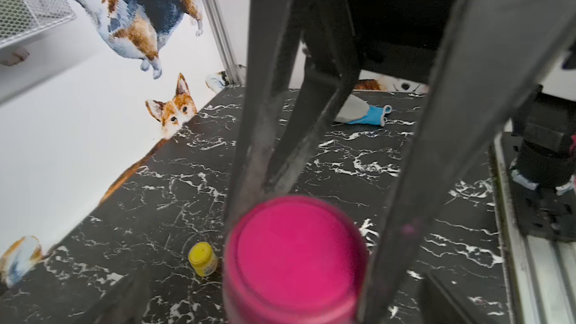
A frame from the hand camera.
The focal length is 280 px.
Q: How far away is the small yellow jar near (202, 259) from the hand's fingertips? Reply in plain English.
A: From the fingertips, the distance to the small yellow jar near (202, 259) comes to 34.4 cm.
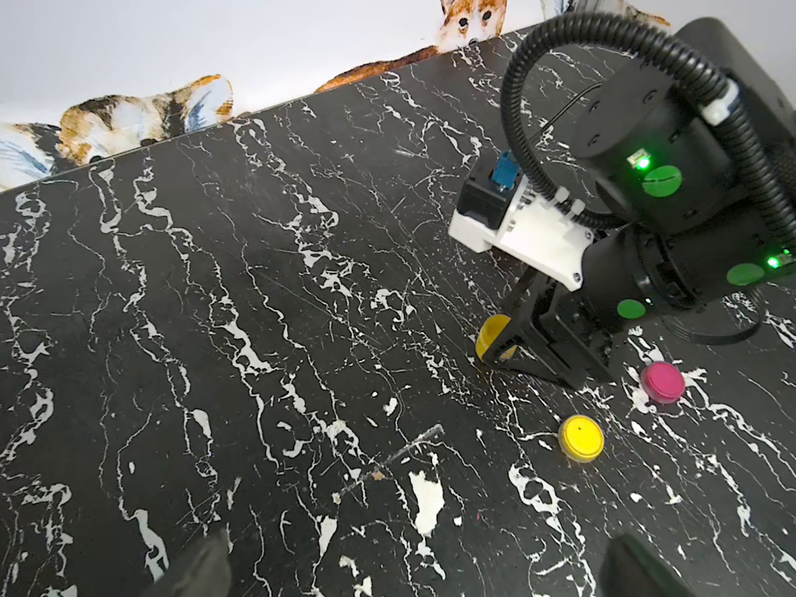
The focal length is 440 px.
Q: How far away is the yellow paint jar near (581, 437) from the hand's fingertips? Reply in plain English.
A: From the fingertips, the distance to the yellow paint jar near (581, 437) comes to 29.0 cm.
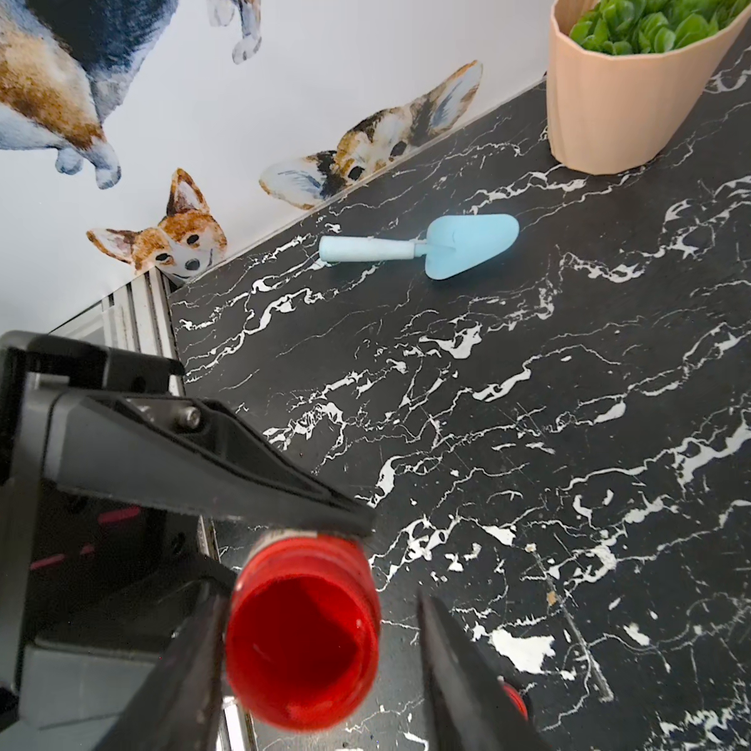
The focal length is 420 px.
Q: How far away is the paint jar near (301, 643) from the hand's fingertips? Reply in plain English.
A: From the fingertips, the distance to the paint jar near (301, 643) comes to 0.6 cm.
